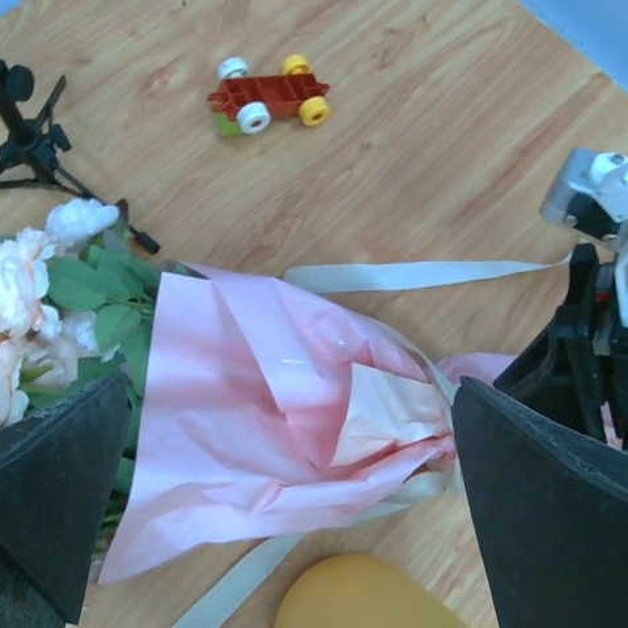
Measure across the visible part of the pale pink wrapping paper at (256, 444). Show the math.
Real span ≈ 18.5 cm
Edge pixels: (141, 420), (407, 477)
Span in pixels = sqrt((407 - 141)^2 + (477 - 420)^2) = 272 px
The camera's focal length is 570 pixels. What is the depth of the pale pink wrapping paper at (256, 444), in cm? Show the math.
Distance = focal length * real span / span in pixels = 570 * 18.5 / 272 = 38.8 cm
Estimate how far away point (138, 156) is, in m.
0.511
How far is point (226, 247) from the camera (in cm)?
49.7
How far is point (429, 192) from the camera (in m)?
0.535
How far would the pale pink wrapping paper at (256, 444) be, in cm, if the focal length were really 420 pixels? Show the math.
Distance = focal length * real span / span in pixels = 420 * 18.5 / 272 = 28.6 cm
